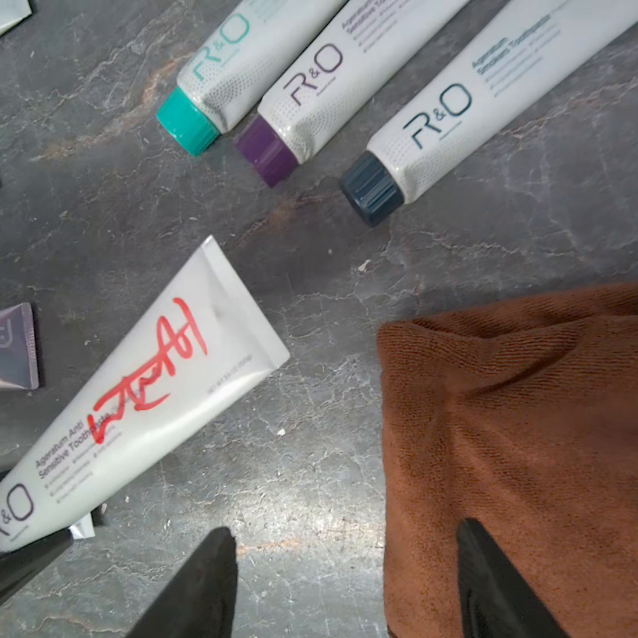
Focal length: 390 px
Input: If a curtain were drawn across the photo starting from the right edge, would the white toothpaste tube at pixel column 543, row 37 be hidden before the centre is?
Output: yes
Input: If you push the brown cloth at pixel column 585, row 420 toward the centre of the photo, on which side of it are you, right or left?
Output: right
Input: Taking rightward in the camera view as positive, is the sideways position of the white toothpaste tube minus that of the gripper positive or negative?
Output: positive
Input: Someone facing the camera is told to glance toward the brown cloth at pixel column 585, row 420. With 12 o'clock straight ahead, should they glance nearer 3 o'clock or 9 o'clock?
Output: 9 o'clock
